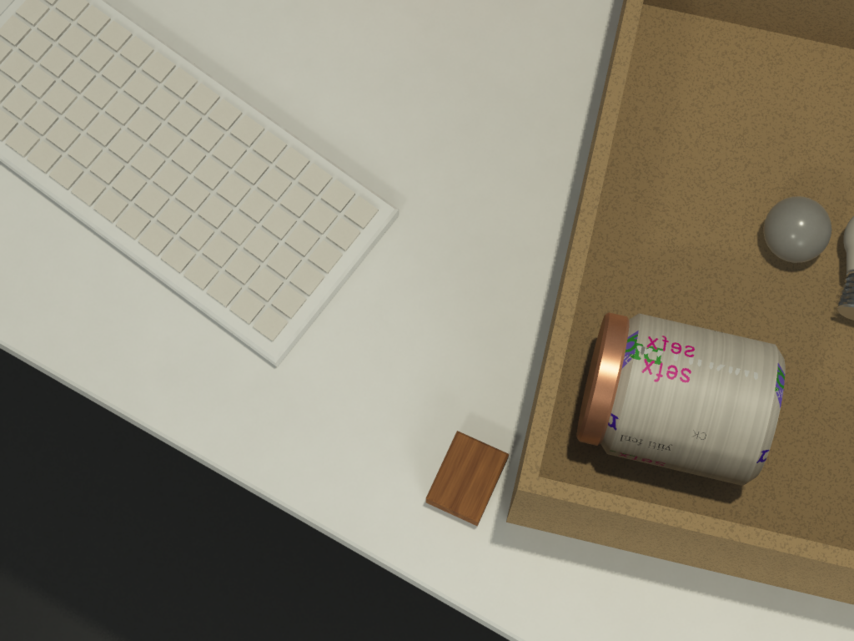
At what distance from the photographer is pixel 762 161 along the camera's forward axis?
3.436 ft

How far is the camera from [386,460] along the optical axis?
0.994 m

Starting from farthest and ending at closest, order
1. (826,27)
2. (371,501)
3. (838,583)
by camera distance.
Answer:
(826,27), (371,501), (838,583)

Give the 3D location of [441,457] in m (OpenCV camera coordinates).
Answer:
(0.009, 0.087, 0.994)

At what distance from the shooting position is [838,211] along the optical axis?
103.8 centimetres

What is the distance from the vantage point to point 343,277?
1.014 metres

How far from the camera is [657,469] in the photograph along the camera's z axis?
0.990 meters

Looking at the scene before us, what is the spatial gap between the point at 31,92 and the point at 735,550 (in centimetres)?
54.4

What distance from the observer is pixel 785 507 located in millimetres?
983

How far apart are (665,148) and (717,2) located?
0.345 feet

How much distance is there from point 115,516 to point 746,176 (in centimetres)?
110.5

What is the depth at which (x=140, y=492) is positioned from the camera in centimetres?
192.3

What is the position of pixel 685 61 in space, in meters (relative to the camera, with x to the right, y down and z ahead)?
(0.176, -0.176, 1.067)

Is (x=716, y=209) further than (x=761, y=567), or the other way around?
(x=716, y=209)

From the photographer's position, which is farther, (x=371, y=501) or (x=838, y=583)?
(x=371, y=501)

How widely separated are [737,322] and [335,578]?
0.982m

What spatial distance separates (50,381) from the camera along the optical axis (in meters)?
1.960
